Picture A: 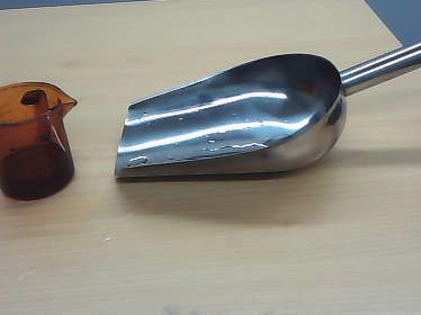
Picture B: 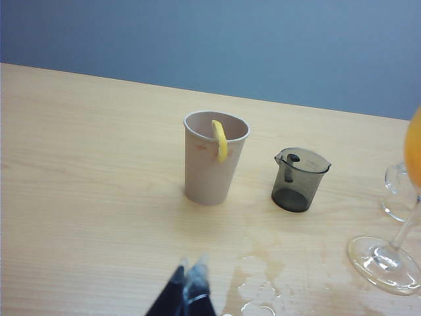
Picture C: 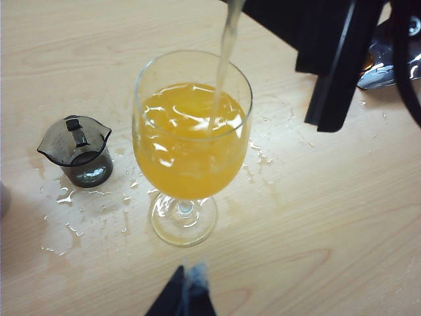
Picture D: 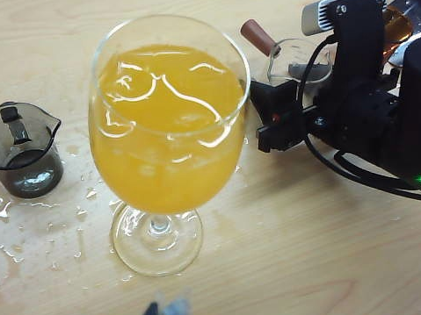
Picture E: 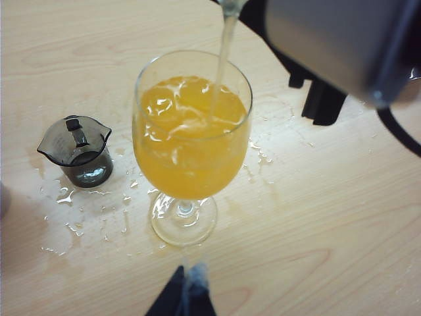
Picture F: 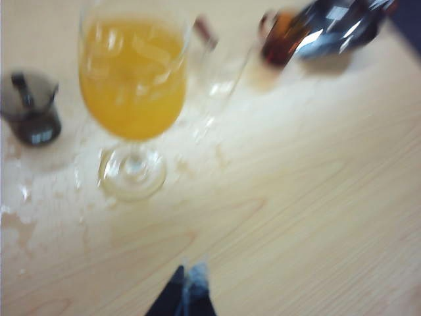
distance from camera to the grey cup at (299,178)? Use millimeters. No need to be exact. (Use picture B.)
The distance from the camera to the grey cup at (299,178) comes out to 339 millimetres.
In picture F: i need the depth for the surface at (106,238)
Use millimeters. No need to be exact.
The camera sees the surface at (106,238) at a depth of 318 millimetres.
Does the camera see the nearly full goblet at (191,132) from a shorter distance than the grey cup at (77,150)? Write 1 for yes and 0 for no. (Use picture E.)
1
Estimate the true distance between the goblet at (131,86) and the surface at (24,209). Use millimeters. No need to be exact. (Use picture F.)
A string stretched from the goblet at (131,86) to the surface at (24,209) would measure 217 millimetres.
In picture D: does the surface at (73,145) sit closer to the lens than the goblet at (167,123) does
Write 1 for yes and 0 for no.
0
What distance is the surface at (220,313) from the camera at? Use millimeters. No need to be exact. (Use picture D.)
The scene depth at the surface at (220,313) is 308 millimetres.
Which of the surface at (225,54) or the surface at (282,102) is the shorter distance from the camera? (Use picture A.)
Between the surface at (225,54) and the surface at (282,102), the one more in the foreground is the surface at (282,102).
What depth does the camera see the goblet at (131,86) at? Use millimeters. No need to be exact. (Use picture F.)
Relative to the camera, the goblet at (131,86) sits at a depth of 186 millimetres.
